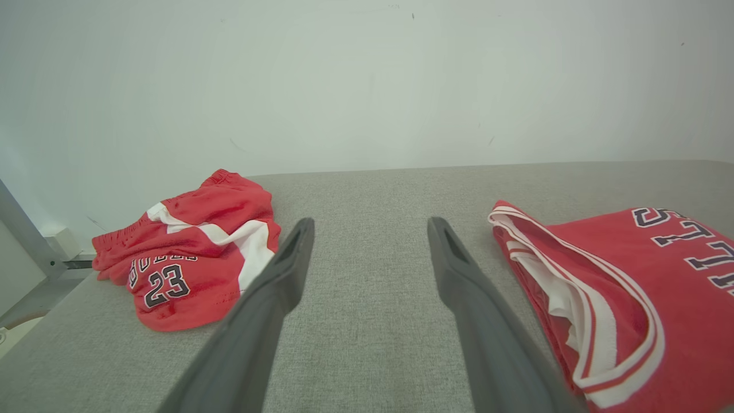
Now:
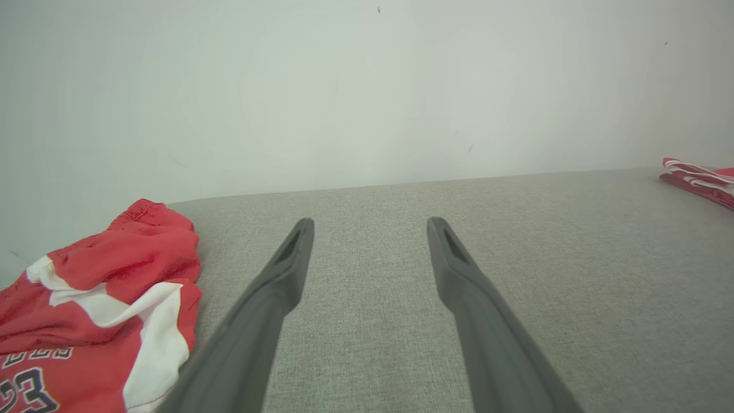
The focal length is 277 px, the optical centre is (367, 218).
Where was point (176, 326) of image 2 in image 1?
[267, 246]
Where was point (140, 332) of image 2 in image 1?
[240, 250]
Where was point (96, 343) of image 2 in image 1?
[209, 256]
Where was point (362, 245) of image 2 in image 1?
[396, 207]
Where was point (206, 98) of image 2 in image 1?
[264, 91]
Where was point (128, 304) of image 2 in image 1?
[228, 234]
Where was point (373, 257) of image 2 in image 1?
[405, 214]
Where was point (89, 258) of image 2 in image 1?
[196, 203]
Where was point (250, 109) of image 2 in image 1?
[300, 101]
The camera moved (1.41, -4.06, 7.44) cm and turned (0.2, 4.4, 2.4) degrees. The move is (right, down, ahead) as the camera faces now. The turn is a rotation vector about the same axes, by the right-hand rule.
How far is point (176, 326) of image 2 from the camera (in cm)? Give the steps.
Match in image 1: (267, 246)
Lens distortion: small
Corrected for the turn = (267, 246) rotated by (-0.2, -4.4, -2.4) degrees = (244, 253)
Parallax in y = 253 - 326 = -73 px
Pixels from centre = 253 - 218 = 35 px
Depth = (focal length * move down - pixels from centre * move ahead) / parallax = (277 * (-4.06) - 35 * 7.44) / (-73) = (-1124.62 - 260.4) / (-73) = -1385.02 / (-73) = 19.0 cm
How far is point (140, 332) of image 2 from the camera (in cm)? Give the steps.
Match in image 1: (240, 250)
Lens distortion: too large to triangulate
Estimated depth: about 18.5 cm
